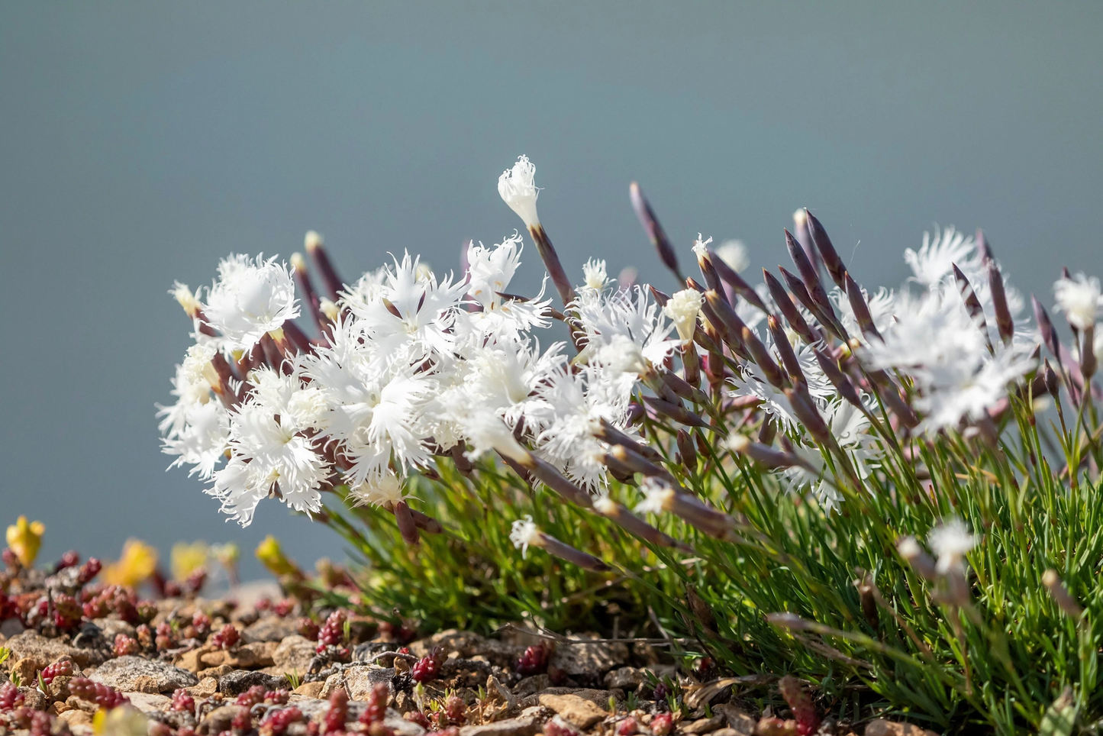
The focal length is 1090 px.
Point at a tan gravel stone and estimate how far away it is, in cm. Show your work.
Location: (575, 708)
Endpoints: (540, 698), (604, 718)
Span in pixels = sqrt((604 - 540)^2 + (718 - 698)^2) = 67 px
Real span: about 1.6 cm
Depth = focal length * real span / span in pixels = 1090 * 1.6 / 67 = 26.0 cm
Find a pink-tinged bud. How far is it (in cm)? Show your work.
Location: (654, 230)
Endpoints: (631, 185), (681, 280)
Span in pixels = sqrt((681 - 631)^2 + (280 - 185)^2) = 107 px
Real span: about 2.9 cm
Depth = focal length * real span / span in pixels = 1090 * 2.9 / 107 = 29.5 cm
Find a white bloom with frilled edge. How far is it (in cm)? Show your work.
Location: (250, 299)
Endpoints: (218, 331), (285, 264)
Span in pixels = sqrt((285 - 218)^2 + (331 - 264)^2) = 95 px
Real span: about 2.5 cm
Depth = focal length * real span / span in pixels = 1090 * 2.5 / 95 = 28.7 cm
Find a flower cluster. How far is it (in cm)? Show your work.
Location: (590, 382)
Endpoints: (173, 388), (1093, 342)
Span in pixels = sqrt((1093 - 173)^2 + (388 - 342)^2) = 921 px
Real span: about 22.6 cm
Depth = focal length * real span / span in pixels = 1090 * 22.6 / 921 = 26.7 cm
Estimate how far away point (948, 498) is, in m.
0.270
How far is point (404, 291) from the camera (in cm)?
27.7
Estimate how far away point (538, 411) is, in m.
0.252
